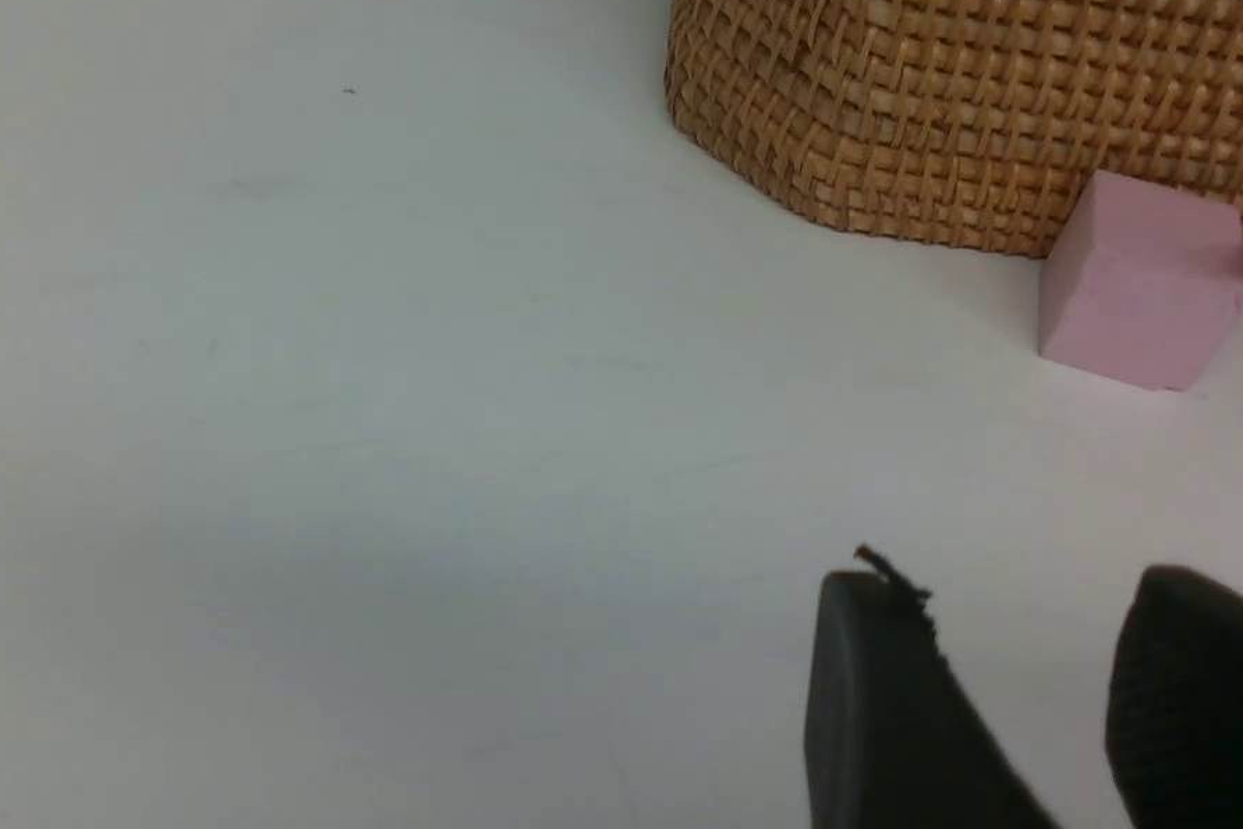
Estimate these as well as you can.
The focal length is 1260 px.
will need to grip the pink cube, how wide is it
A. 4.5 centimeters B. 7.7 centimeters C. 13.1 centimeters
A.
